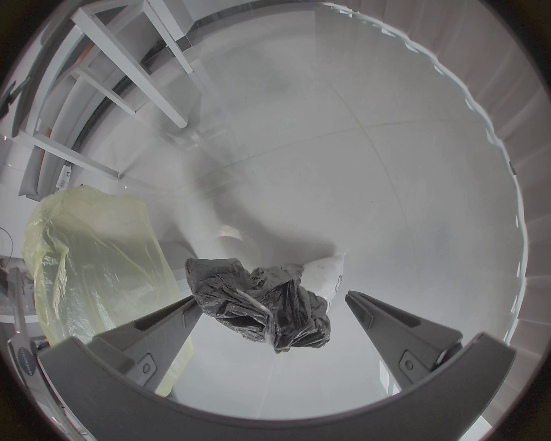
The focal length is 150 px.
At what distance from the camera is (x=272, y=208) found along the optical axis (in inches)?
9.78

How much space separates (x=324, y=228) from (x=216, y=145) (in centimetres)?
27.5

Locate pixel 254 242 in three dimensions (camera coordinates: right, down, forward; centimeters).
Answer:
(-3.4, 3.6, 24.8)

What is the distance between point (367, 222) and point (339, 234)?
0.168 feet

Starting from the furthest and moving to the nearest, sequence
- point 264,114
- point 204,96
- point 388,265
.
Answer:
point 204,96 → point 264,114 → point 388,265

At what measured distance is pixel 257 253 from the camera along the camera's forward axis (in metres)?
0.244

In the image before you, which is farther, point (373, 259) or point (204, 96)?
point (204, 96)

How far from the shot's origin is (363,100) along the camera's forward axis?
243 mm

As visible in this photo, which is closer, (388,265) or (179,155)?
(388,265)

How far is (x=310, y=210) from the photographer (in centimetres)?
23.7

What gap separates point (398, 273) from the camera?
19.7cm

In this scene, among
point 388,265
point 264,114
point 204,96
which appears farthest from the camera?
point 204,96

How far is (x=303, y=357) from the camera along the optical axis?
0.688 feet

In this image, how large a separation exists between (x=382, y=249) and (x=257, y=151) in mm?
282

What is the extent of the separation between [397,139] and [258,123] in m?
0.289

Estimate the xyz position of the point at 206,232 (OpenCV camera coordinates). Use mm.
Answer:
(-129, 21, 266)

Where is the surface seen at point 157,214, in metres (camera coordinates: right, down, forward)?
(-0.279, -0.016, 0.297)

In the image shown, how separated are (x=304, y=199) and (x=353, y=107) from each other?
0.236m

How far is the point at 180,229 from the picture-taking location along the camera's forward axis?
27.8cm

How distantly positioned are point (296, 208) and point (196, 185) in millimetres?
210

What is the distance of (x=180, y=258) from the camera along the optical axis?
0.271m

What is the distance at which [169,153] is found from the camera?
31.6 centimetres

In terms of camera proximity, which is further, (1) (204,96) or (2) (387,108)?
(1) (204,96)
